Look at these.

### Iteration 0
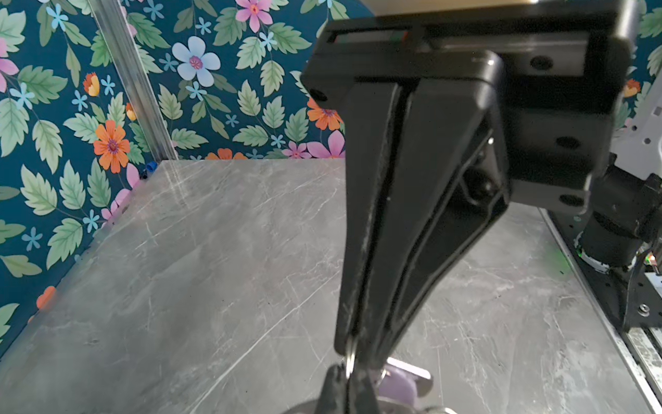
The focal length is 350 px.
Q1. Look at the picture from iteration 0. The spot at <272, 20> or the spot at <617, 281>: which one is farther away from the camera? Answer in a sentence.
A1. Comparing the spot at <272, 20> with the spot at <617, 281>, the object at greater depth is the spot at <272, 20>.

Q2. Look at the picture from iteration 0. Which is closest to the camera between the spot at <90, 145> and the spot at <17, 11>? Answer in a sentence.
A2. Between the spot at <90, 145> and the spot at <17, 11>, the one closer to the camera is the spot at <17, 11>.


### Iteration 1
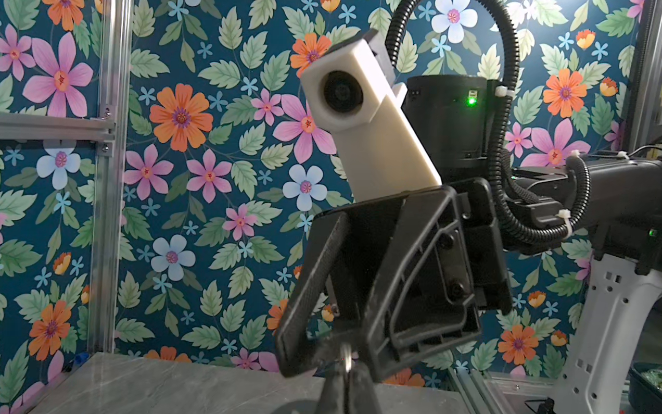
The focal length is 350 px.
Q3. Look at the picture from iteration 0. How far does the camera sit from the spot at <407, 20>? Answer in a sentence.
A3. The spot at <407, 20> has a depth from the camera of 112 millimeters.


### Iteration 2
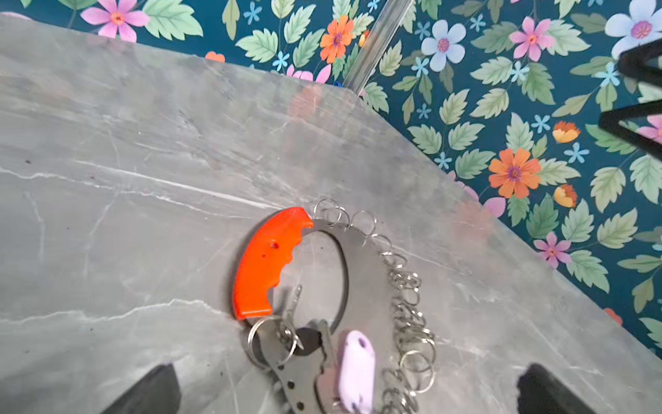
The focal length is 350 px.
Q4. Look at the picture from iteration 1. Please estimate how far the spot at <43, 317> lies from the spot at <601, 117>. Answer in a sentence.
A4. As the crow flies, the spot at <43, 317> to the spot at <601, 117> is 1065 millimeters.

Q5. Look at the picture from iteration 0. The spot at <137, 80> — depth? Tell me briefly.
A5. The scene depth at the spot at <137, 80> is 679 millimeters.


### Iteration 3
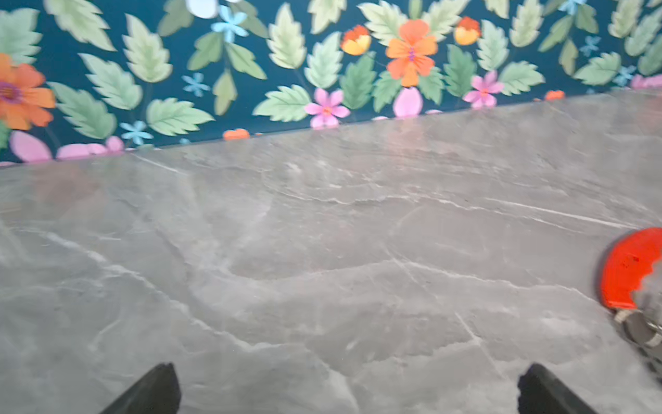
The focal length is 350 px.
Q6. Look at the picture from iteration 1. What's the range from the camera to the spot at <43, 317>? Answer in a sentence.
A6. As far as I can tell, the spot at <43, 317> is 604 millimeters from the camera.

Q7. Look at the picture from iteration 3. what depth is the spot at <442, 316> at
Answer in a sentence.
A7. The picture puts the spot at <442, 316> at a depth of 263 millimeters.

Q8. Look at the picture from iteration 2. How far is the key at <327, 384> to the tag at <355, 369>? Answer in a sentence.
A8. A string stretched from the key at <327, 384> to the tag at <355, 369> would measure 21 millimeters.

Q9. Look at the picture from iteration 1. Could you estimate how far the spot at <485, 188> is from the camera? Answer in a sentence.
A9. From the lens, the spot at <485, 188> is about 171 millimeters away.

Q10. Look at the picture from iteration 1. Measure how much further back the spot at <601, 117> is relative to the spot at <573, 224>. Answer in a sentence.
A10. Taking the spot at <573, 224> as the reference, the spot at <601, 117> is farther away by 386 millimeters.

